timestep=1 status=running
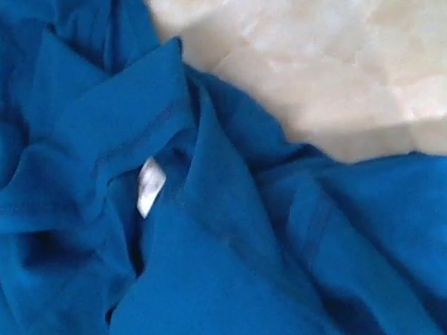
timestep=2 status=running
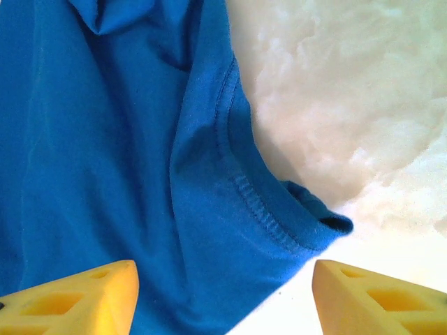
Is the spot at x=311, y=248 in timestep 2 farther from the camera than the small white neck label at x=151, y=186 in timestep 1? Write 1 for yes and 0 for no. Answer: 0
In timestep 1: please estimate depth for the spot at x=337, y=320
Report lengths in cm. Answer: 19.6
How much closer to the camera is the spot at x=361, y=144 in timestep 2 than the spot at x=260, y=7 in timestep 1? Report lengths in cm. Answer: 11.8
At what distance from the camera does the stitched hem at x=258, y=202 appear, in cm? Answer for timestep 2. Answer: 15.0
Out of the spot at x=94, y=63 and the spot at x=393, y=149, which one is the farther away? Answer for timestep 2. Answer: spot at x=94, y=63
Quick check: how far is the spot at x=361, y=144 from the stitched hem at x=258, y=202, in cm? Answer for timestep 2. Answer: 7.1
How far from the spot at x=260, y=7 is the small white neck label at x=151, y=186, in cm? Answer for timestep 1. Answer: 12.4
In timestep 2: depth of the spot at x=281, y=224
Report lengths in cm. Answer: 14.7
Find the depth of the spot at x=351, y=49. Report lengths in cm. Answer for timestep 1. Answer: 24.6
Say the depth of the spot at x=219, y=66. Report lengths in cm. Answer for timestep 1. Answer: 29.1
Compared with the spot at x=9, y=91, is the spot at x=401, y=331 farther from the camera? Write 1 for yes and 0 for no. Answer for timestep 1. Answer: 0
